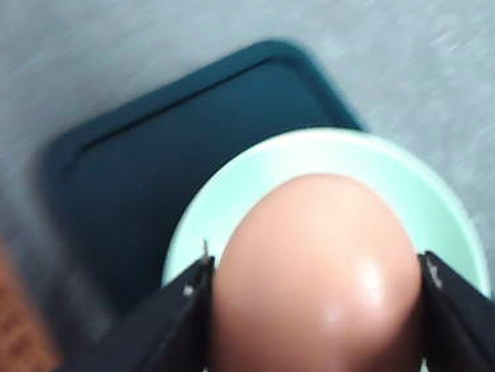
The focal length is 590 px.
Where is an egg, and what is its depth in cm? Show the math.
Position in the image: (317, 333)
Edges: (212, 308), (418, 308)
Apparent span = 418 - 212 = 206 px
Actual span ≈ 3.9 cm
Distance = focal length * actual span / apparent span = 590 * 3.9 / 206 = 11.2 cm
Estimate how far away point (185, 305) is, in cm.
10.3
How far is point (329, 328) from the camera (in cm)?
10.2
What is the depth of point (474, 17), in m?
0.415
